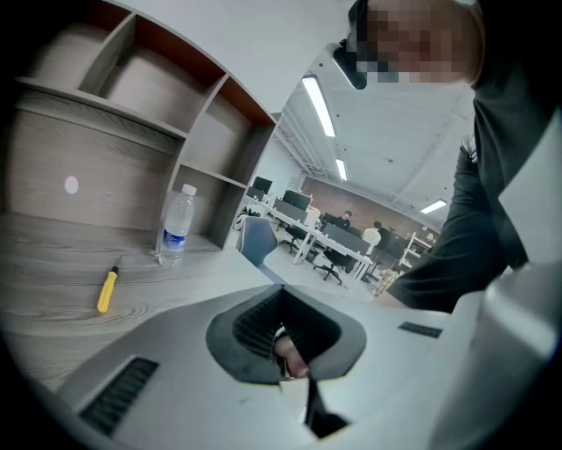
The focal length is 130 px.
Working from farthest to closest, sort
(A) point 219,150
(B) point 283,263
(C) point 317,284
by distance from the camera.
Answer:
(B) point 283,263
(C) point 317,284
(A) point 219,150

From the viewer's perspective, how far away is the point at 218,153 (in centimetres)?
44.2

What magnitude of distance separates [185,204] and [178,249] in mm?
116

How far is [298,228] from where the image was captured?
2.838 metres

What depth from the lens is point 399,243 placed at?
3.192 meters

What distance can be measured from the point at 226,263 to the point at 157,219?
0.861 feet

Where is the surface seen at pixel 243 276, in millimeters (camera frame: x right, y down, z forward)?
(-121, 179, 417)

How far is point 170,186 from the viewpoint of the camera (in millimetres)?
273

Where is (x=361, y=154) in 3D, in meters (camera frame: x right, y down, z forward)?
(1.904, -1.610, 2.613)

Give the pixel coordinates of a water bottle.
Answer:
(176, 228)

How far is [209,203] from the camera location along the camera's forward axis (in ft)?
1.694

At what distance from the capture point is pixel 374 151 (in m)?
2.258

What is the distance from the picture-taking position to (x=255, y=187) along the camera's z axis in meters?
3.181

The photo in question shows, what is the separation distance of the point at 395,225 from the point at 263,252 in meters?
4.498

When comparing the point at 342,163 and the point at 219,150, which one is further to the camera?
the point at 342,163

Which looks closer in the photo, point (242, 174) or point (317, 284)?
point (242, 174)

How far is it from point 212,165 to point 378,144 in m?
2.970

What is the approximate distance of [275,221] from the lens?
10.232 ft
